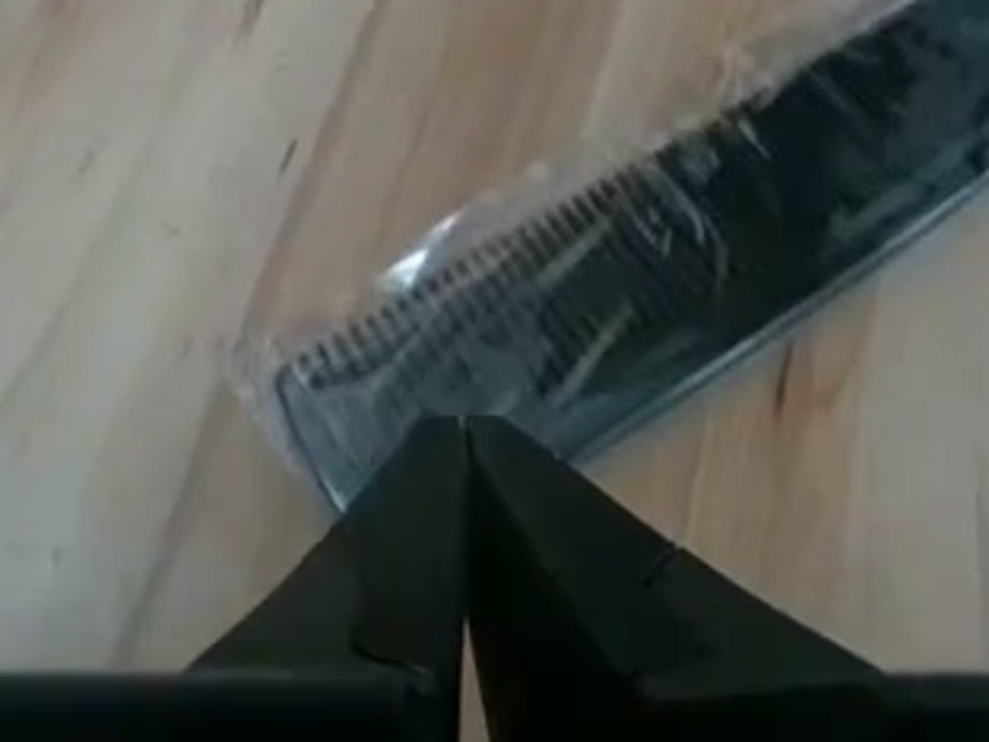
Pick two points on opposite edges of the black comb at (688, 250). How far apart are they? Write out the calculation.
Actual span ≈ 2.9 cm
Endpoints: (635, 161), (750, 351)
Apparent span = √((750 − 635)² + (351 − 161)²) = 222 px
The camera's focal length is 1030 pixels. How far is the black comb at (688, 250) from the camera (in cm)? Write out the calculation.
Distance = focal length × actual span / apparent span = 1030 × 2.9 / 222 = 13.5 cm
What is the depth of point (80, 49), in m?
0.145
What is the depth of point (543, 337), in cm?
12.9
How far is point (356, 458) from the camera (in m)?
0.123
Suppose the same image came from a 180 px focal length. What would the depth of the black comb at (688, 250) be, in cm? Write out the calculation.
Distance = focal length × actual span / apparent span = 180 × 2.9 / 222 = 2.4 cm
